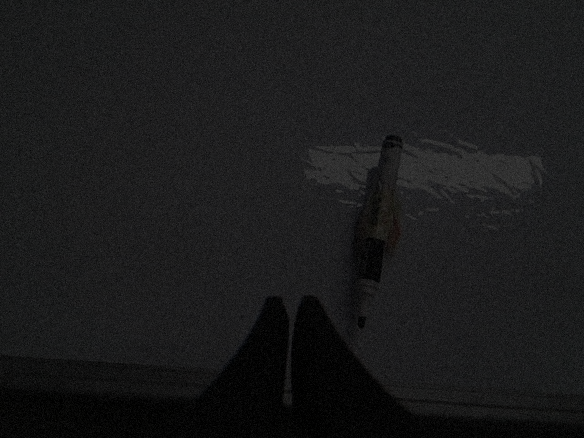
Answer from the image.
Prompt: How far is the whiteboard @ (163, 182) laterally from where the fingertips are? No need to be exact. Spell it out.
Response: Nine centimetres left.

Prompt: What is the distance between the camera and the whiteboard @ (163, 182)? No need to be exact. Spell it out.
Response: Thirty-three centimetres.

